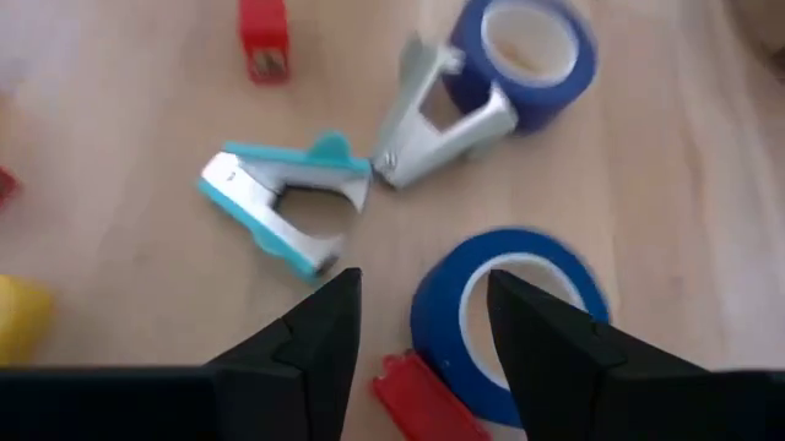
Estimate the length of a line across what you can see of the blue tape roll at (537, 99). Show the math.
Actual span ≈ 5.6 cm
Edge pixels: (462, 50), (593, 77)
Span in pixels = sqrt((593 - 462)^2 + (77 - 50)^2) = 134 px
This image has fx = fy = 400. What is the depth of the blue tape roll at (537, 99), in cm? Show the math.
Depth = focal length * actual span / span in pixels = 400 * 5.6 / 134 = 16.7 cm
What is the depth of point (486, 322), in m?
0.144
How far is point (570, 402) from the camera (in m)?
0.067
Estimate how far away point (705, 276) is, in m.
0.169
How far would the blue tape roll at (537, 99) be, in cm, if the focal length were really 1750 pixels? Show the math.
Depth = focal length * actual span / span in pixels = 1750 * 5.6 / 134 = 73.1 cm
